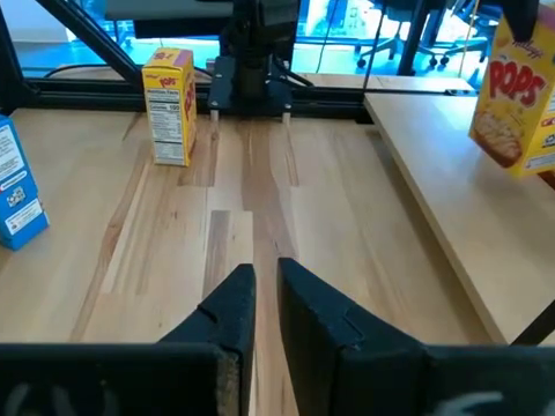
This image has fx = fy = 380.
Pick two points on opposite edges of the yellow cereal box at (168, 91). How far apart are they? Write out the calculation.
Physical size ≈ 13.3 cm
Endpoints: (167, 47), (172, 163)
Apparent size = sqrt((172 - 167)^2 + (163 - 47)^2) = 116 px
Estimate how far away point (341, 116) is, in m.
0.574
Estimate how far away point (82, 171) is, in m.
0.456
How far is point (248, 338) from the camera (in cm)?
6.6
